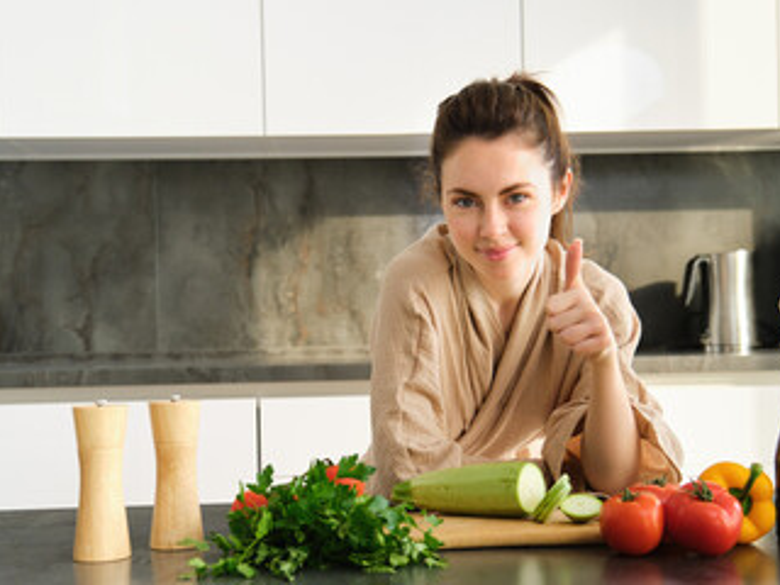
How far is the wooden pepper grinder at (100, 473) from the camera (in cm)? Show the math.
Endpoints: (100, 402), (102, 563)
Actual size ~ 16.9 cm
Size in the image = sqrt((102 - 100)**2 + (563 - 402)**2) = 161 px
Focal length ~ 1250 px
Distance = focal length * actual size / size in the image = 1250 * 16.9 / 161 = 131.2 cm
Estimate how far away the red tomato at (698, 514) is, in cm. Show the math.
Endpoints: (663, 518), (743, 518)
Actual size ~ 8.2 cm
Size in the image = 743 - 663 = 80 px
Distance = focal length * actual size / size in the image = 1250 * 8.2 / 80 = 128.1 cm
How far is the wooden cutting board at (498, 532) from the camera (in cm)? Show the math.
Endpoints: (422, 529), (599, 527)
Actual size ~ 19.3 cm
Size in the image = sqrt((599 - 422)**2 + (529 - 527)**2) = 177 px
Distance = focal length * actual size / size in the image = 1250 * 19.3 / 177 = 136.3 cm
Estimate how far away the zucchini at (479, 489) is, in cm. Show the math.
Endpoints: (392, 489), (548, 489)
Actual size ~ 17.7 cm
Size in the image = 548 - 392 = 156 px
Distance = focal length * actual size / size in the image = 1250 * 17.7 / 156 = 141.8 cm
